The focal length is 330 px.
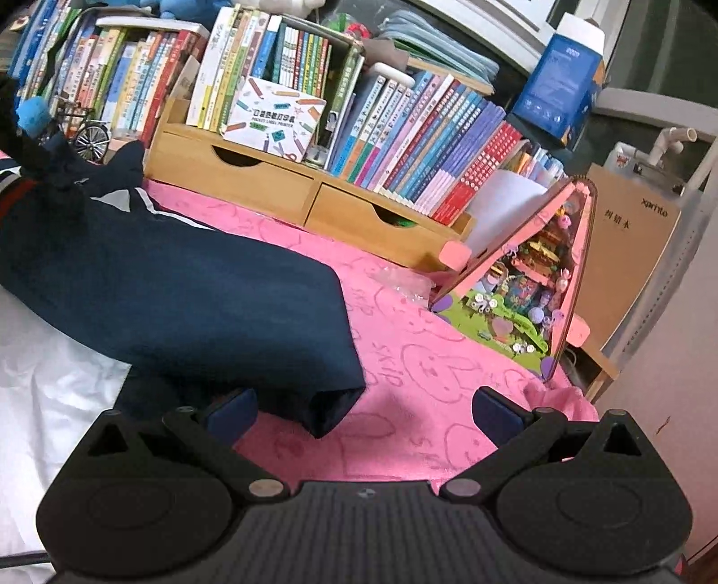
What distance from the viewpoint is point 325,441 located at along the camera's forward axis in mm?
171

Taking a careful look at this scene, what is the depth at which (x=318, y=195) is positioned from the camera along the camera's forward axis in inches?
16.82

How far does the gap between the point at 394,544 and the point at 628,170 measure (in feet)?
1.947

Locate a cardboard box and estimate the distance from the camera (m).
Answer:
[628,252], 0.366 m

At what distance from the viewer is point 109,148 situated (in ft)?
1.054

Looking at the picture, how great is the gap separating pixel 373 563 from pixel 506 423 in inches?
3.00

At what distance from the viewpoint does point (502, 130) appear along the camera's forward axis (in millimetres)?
451

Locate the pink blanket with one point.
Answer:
[403, 341]

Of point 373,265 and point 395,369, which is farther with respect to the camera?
point 373,265

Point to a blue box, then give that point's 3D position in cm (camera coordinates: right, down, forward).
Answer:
[562, 90], at (31.8, -35.9, 39.1)

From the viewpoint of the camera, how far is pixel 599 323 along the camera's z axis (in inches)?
15.37

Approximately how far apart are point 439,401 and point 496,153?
41.9 cm

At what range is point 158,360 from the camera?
0.122 m

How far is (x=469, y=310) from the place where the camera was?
1.257 ft

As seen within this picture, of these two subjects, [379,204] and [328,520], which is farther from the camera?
[379,204]

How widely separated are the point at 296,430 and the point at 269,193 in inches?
13.33

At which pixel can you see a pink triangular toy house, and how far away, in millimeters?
[530, 287], 360 millimeters

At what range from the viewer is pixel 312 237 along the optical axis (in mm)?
430

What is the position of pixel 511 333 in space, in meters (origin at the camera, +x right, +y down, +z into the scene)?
(0.171, 0.026, 0.372)

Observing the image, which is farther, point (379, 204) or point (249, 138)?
point (379, 204)

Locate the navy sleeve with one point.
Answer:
(180, 296)

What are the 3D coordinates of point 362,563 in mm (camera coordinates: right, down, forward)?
(-1, 36, 38)
